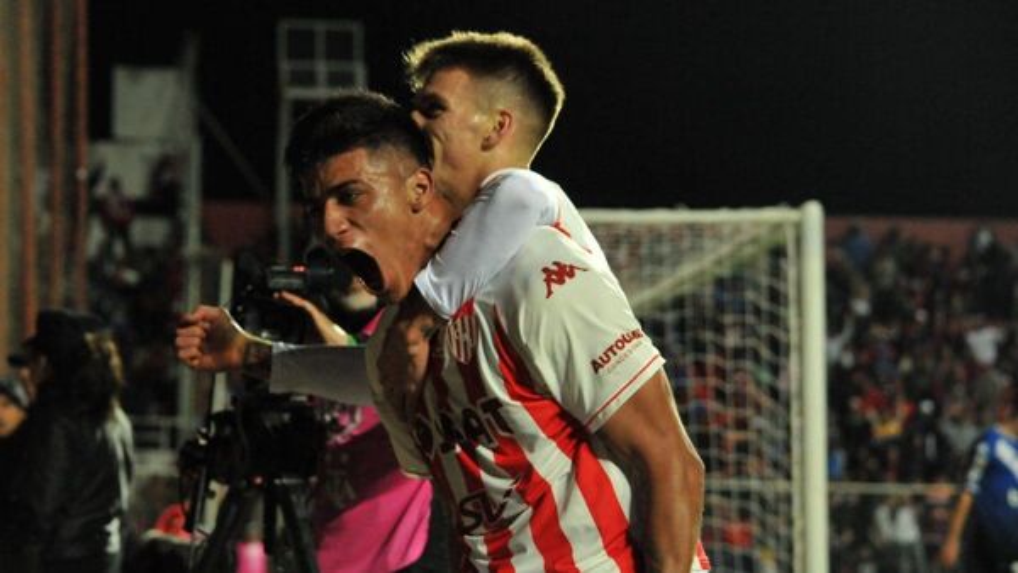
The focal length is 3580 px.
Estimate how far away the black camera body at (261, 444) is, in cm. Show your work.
Opposite edges: (184, 443), (326, 434)
Real size: about 31.7 cm
Apparent size = sqrt((326 - 184)^2 + (443 - 434)^2) = 142 px
Distance from the camera = focal length * real size / apparent size = 3580 * 31.7 / 142 = 799.2 cm
